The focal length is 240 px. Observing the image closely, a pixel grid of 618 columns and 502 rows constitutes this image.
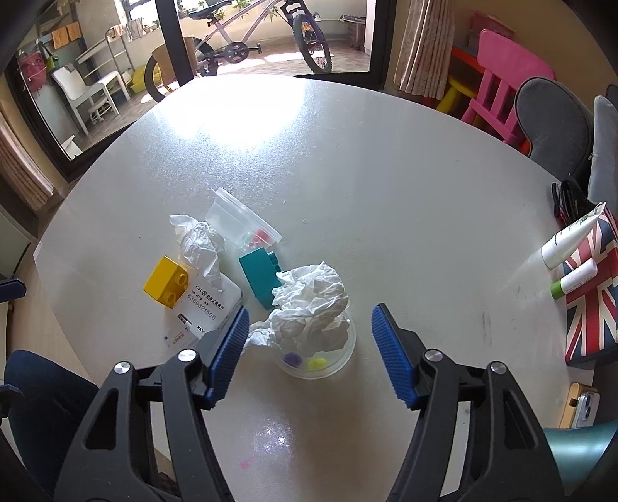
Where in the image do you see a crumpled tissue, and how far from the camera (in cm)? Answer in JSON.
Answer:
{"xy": [313, 309], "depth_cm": 10.7}

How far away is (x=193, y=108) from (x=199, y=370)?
43.0 cm

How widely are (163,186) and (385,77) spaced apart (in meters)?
1.447

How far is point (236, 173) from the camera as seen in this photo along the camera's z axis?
0.777ft

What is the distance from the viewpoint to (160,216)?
0.215 meters

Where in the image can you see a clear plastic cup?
(340, 359)

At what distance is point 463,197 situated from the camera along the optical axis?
8.45 inches

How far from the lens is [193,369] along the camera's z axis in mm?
67

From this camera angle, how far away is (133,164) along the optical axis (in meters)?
0.270

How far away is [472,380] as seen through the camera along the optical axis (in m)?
0.061

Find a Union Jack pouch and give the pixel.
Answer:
(591, 301)

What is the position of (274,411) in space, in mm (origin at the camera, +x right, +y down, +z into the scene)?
(-24, 109, 133)

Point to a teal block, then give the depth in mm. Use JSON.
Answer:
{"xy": [257, 278], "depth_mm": 146}

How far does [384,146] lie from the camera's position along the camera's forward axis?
253 mm

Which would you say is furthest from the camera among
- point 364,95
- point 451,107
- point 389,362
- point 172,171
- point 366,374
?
point 451,107

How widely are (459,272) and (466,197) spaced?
0.096 metres

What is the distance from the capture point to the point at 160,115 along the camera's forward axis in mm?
340

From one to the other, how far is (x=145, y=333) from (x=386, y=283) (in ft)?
0.671

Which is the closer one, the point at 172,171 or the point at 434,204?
the point at 434,204

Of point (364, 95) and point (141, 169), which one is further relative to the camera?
point (364, 95)

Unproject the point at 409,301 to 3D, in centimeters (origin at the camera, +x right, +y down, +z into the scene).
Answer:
(7.6, 3.8, 16.7)

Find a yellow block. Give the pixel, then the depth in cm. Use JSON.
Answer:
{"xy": [166, 282], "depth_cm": 14.6}

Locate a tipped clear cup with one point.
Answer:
(241, 222)
